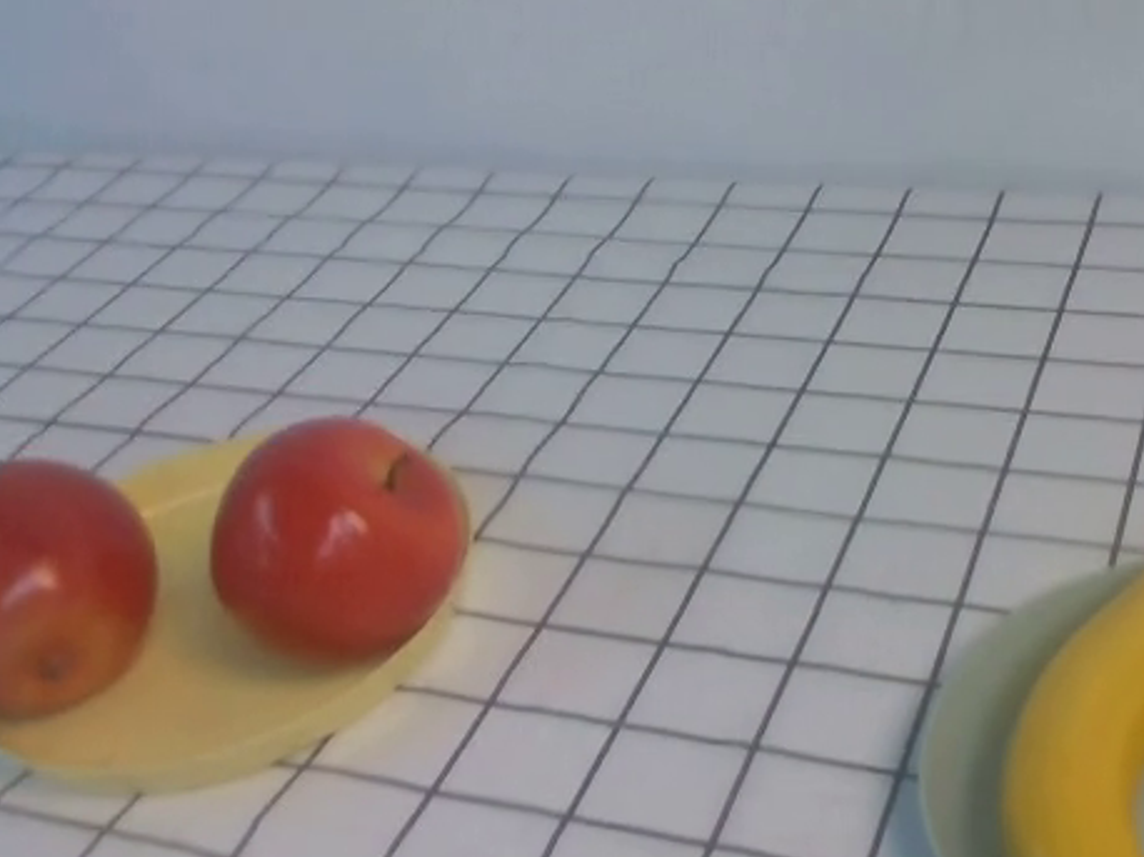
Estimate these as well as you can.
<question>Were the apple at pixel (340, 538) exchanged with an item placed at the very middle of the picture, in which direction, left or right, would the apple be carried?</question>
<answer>right</answer>
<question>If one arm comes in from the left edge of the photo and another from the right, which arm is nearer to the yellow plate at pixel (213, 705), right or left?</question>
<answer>left</answer>
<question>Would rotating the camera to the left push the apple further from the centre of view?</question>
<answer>no</answer>
